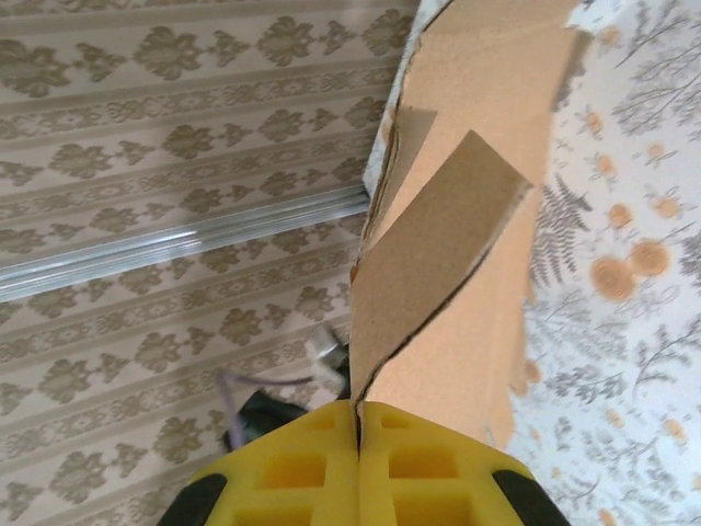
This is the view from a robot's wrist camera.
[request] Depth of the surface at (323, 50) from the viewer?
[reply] 54.1 cm
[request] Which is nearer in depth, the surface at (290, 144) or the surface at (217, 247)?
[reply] the surface at (290, 144)
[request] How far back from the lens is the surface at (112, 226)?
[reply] 68.2 cm
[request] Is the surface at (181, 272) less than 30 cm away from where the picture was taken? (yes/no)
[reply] no
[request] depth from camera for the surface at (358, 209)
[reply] 86.9 cm
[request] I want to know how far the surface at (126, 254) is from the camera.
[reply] 72.4 cm
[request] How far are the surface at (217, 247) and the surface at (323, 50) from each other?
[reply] 40.0 cm
